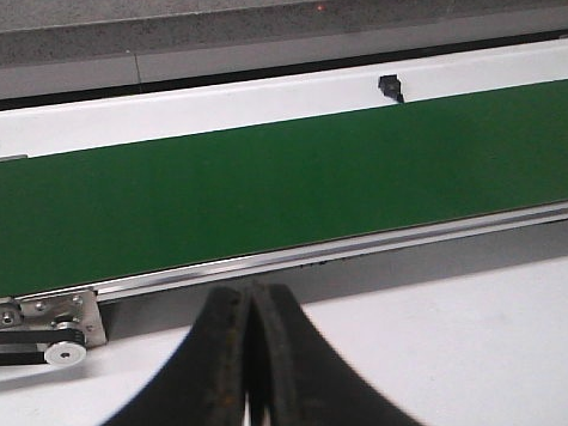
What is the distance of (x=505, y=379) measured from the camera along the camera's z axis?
436 mm

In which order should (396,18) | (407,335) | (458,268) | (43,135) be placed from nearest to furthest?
(407,335) < (458,268) < (43,135) < (396,18)

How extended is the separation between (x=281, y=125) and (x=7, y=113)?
33.5cm

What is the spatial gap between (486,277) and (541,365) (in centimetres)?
8.2

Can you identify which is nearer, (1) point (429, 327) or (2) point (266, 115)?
(1) point (429, 327)

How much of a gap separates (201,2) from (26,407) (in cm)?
43.9

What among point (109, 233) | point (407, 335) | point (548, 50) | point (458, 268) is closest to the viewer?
point (109, 233)

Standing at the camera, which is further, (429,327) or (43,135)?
(43,135)

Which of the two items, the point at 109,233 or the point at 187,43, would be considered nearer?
the point at 109,233

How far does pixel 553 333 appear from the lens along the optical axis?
1.521 feet

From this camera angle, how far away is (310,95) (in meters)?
0.682

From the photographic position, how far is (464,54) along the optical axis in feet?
2.456

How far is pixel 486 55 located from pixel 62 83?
514 mm

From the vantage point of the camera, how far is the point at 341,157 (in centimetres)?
49.6

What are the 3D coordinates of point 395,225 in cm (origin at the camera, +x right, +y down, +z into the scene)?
(8.2, 0.9, 44.1)

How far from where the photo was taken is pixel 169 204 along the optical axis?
453 mm

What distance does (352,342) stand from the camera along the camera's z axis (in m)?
0.453

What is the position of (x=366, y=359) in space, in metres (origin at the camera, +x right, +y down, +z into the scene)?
(0.060, 0.108, 0.444)

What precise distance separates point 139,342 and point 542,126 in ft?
1.265

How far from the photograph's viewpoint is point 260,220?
0.443 meters

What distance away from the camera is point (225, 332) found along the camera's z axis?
98 millimetres

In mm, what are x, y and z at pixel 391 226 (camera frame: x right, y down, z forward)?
(79, 10, 441)

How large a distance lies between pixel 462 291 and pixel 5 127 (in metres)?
0.495
